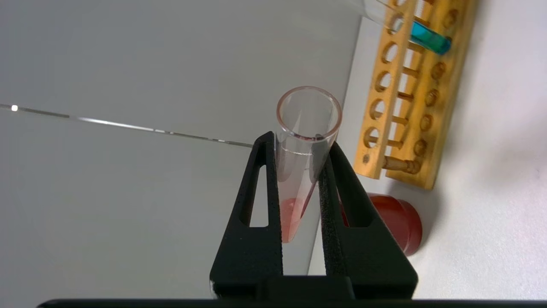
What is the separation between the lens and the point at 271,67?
1.513ft

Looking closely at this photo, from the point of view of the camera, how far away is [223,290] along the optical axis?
6.8cm

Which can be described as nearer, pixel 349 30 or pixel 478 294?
pixel 478 294

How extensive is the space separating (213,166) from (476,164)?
355mm

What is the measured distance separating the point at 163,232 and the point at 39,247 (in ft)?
0.560

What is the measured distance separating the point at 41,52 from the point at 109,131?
5.11 inches

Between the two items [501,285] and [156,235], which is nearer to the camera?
[501,285]

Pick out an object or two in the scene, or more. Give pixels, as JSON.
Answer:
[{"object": "tube", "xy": [299, 179]}]

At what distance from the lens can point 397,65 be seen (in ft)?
0.894

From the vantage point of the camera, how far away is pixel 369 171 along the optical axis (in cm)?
28.8

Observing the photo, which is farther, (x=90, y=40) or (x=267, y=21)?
(x=267, y=21)

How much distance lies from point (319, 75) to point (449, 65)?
223 mm

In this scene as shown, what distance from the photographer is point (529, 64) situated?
0.242 m

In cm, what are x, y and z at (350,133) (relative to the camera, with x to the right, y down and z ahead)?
(13.9, -3.2, 47.9)

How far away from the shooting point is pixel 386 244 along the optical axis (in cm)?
7.5

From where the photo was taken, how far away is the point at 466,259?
268mm

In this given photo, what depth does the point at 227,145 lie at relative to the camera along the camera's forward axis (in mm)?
460

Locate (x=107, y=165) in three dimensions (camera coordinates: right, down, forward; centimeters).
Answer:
(-24.5, 2.1, 41.1)
